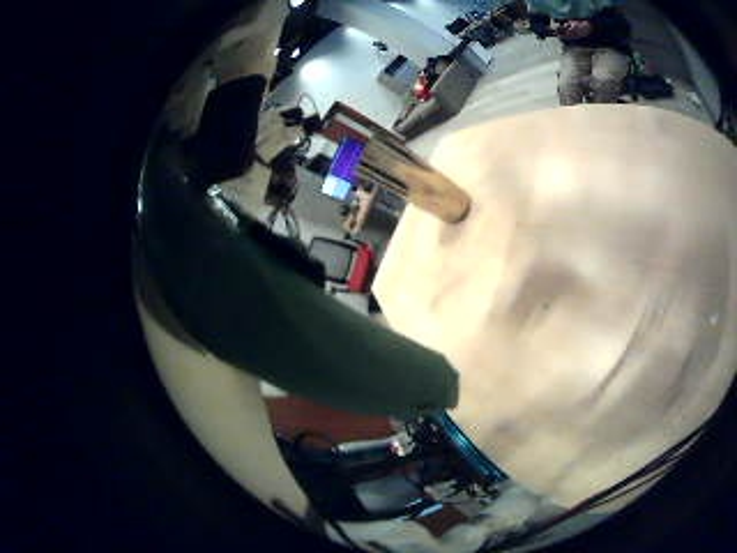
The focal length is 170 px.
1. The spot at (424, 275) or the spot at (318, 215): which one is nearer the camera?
The spot at (424, 275)
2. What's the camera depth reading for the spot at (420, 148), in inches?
About 108.8 inches
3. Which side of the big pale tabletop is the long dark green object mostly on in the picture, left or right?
Left
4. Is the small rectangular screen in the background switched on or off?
Switched on
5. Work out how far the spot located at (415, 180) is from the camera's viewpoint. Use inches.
About 13.4 inches
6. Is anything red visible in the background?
Yes, there is
